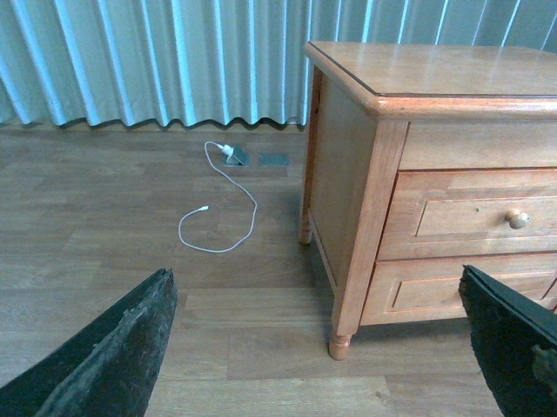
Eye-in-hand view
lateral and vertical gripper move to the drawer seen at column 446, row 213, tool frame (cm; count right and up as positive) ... +22.3, -16.9
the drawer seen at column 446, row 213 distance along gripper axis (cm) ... 33.6
